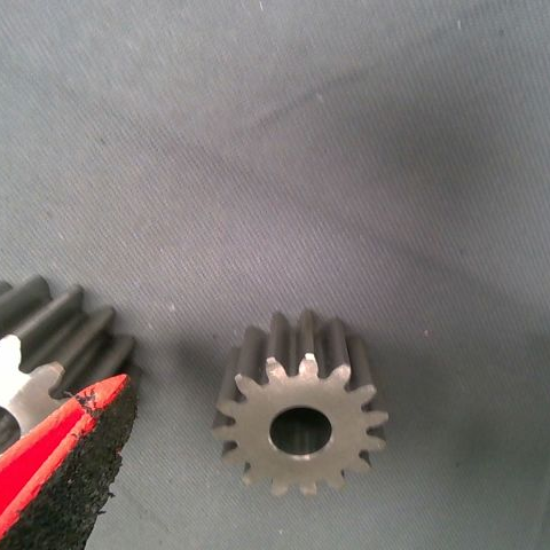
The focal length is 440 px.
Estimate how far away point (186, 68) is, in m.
0.100
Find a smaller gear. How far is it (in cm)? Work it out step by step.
Location: (300, 418)
Opposite edges: (215, 433), (370, 379)
Size in pixels = √((370 - 215)² + (433 - 379)²) = 164 px
True size ≈ 3.9 cm
Depth = focal length × true size / size in pixels = 440 × 3.9 / 164 = 10.5 cm
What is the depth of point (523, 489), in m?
0.147
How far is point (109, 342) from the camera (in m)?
0.119
